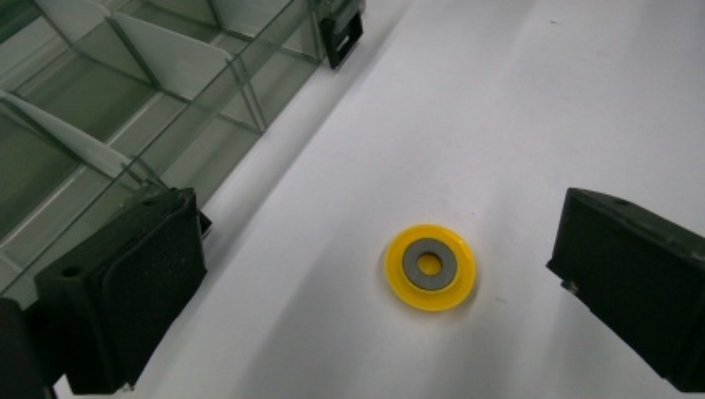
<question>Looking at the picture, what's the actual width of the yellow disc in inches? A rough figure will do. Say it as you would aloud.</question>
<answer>One inch.</answer>
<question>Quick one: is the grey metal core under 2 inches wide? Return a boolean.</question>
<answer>True</answer>
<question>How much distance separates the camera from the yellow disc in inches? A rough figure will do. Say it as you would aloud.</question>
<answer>Four inches.</answer>
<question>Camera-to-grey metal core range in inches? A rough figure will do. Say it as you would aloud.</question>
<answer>Five inches.</answer>
